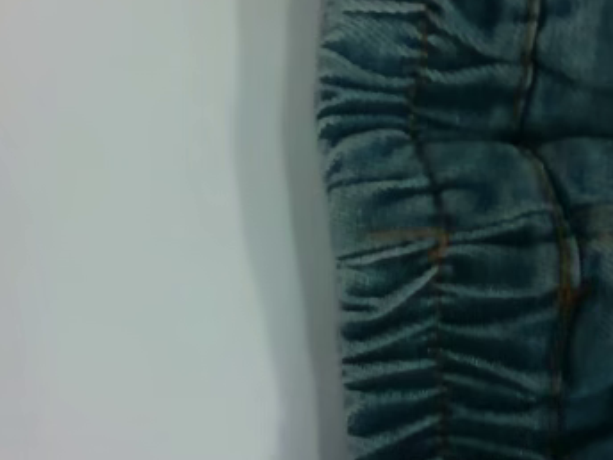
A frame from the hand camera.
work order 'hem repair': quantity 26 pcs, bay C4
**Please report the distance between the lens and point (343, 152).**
approximately 7.8 inches

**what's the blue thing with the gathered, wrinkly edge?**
it's a denim garment with an elastic-looking gathered band.

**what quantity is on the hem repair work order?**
26 pcs

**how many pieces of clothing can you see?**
there's one piece of clothing in view.

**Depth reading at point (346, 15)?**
approximately 8.0 inches

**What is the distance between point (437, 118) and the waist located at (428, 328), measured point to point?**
approximately 1.6 inches

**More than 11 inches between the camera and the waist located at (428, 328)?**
no

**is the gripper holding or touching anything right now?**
no gripper is visible in the photo, so it can't be seen holding or touching anything.

